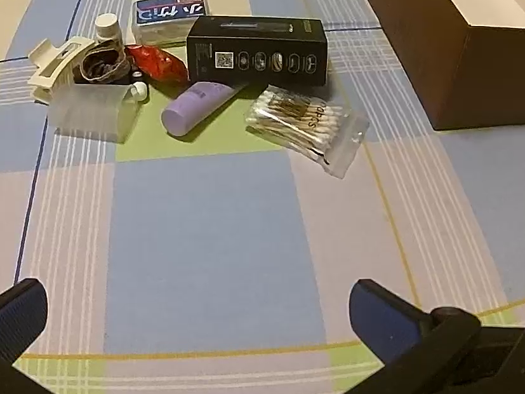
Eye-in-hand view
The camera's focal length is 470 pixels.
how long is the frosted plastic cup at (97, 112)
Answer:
8.3 cm
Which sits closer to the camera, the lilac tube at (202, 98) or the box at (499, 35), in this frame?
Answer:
the box
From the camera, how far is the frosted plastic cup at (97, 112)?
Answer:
41.4 cm
